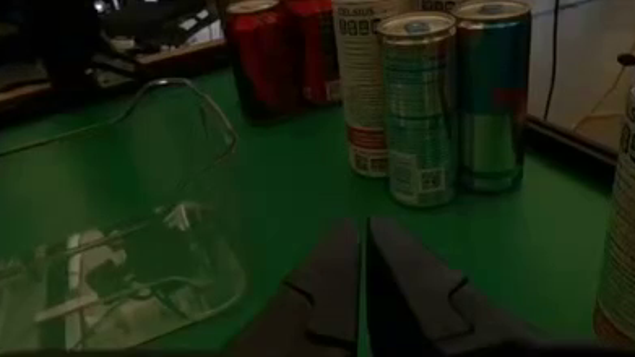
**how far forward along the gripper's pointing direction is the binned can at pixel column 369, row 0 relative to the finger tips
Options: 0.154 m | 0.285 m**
0.285 m

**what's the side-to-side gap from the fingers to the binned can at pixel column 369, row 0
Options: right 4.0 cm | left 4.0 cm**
right 4.0 cm

